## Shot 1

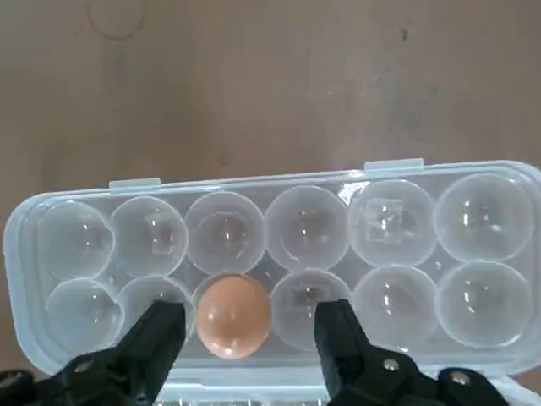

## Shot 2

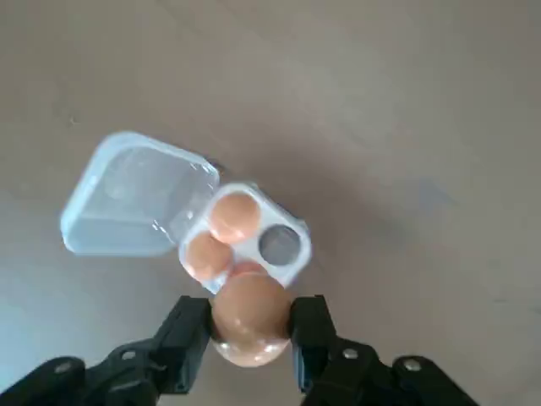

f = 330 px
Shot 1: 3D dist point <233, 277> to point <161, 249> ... 54 mm
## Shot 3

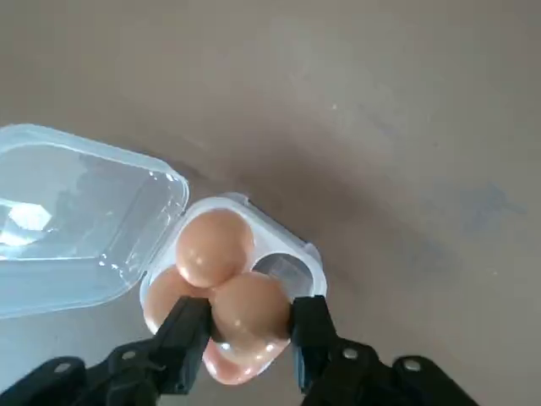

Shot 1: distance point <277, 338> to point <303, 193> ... 89 mm
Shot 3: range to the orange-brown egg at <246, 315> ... 126 mm
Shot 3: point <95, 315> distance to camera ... 268 mm
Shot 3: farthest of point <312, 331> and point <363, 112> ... Point <363, 112>
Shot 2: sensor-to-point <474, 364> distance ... 324 mm
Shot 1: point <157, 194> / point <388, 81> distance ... 156 mm
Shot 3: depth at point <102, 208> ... 197 mm
